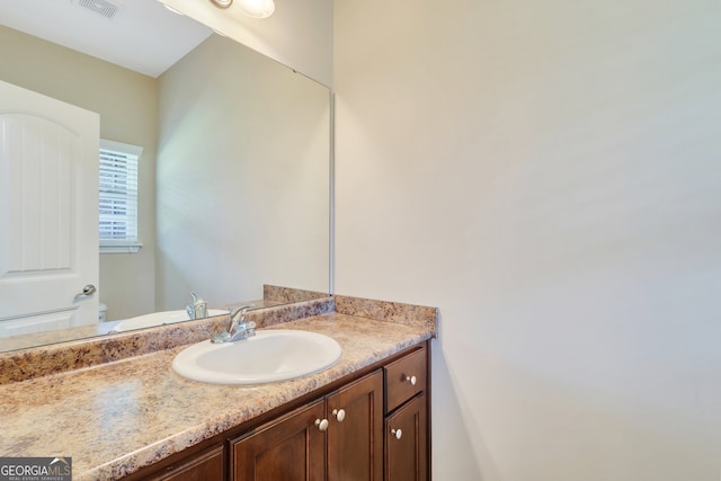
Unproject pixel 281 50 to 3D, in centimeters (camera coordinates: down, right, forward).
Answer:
(-85, -36, 142)

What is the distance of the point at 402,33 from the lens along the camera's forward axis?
1381 millimetres

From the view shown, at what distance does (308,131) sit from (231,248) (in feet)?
2.29

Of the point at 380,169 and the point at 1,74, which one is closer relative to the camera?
the point at 1,74

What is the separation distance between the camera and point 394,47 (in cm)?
140

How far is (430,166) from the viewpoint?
1299mm

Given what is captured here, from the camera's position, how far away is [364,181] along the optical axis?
59.2 inches

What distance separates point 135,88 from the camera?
1039 mm

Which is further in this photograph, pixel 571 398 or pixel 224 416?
pixel 571 398

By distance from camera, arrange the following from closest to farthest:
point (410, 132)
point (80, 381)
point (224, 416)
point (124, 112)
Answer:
1. point (224, 416)
2. point (80, 381)
3. point (124, 112)
4. point (410, 132)

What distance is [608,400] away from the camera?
962mm

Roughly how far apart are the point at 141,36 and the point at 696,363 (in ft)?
6.28

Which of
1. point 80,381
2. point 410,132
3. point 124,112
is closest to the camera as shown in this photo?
point 80,381

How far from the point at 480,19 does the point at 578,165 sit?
0.66 meters

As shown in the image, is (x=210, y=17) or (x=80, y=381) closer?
(x=80, y=381)

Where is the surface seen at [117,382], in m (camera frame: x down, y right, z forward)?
(0.35, -0.60, 0.79)

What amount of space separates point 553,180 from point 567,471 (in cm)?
94

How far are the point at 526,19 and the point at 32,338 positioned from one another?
1.79 metres

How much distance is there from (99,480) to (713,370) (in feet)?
4.49

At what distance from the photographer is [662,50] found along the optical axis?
894 mm

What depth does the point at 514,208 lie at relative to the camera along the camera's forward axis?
3.66ft

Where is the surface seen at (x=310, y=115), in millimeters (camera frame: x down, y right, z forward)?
(-631, -253, 1603)

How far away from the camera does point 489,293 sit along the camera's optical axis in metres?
1.17
